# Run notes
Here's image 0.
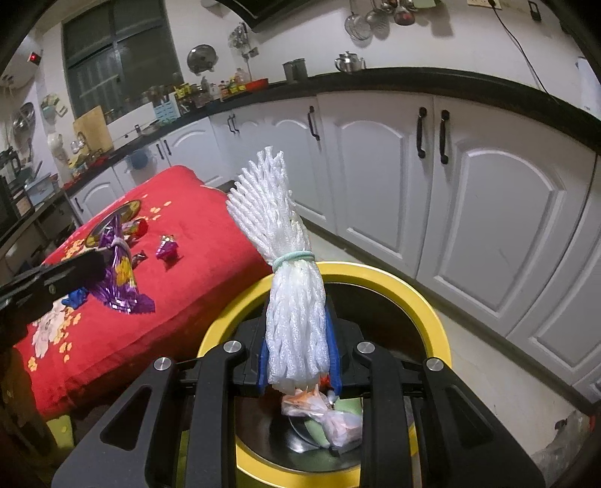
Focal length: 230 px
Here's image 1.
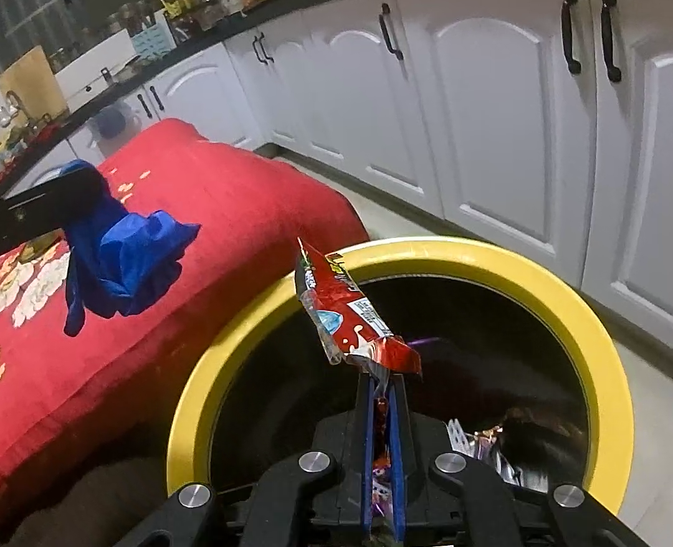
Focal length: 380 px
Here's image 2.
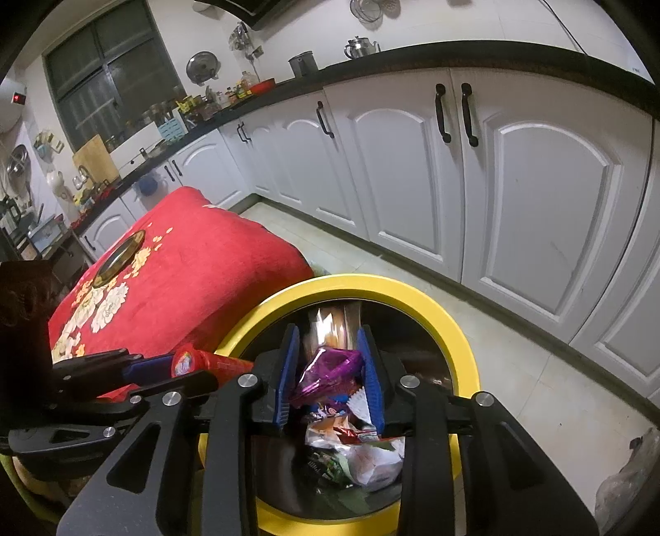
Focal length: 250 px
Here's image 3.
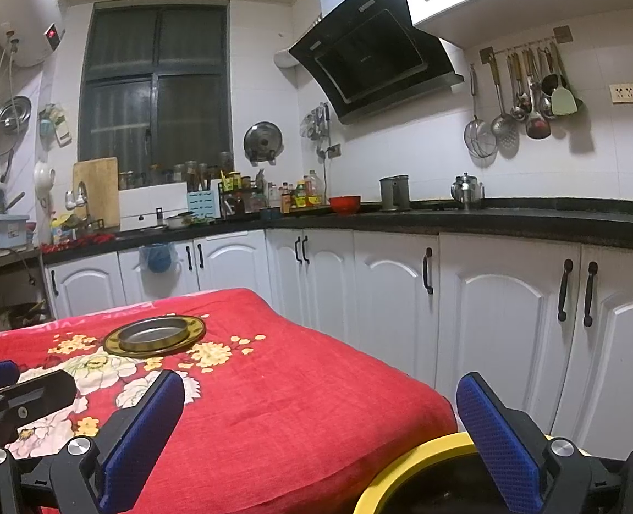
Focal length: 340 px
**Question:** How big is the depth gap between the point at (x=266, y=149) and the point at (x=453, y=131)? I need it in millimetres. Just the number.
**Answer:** 1049

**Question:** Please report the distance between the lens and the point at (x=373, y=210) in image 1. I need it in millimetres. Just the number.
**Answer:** 1243

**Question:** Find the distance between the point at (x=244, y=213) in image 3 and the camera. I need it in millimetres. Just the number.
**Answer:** 2271

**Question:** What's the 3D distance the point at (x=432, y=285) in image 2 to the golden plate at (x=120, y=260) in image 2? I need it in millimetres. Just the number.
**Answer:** 927

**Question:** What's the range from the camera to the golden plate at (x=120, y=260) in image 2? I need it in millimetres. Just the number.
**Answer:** 422

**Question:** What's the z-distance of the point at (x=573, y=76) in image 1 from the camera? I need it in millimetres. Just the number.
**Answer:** 402

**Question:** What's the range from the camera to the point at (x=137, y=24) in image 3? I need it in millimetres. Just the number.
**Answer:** 1942

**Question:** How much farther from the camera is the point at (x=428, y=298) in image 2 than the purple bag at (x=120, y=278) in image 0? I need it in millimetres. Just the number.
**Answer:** 122

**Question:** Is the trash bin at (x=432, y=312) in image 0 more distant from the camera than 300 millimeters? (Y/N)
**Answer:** N

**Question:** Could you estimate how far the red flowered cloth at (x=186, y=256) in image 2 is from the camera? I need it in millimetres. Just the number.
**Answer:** 330

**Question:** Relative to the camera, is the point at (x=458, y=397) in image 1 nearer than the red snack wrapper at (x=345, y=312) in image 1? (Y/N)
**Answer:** N

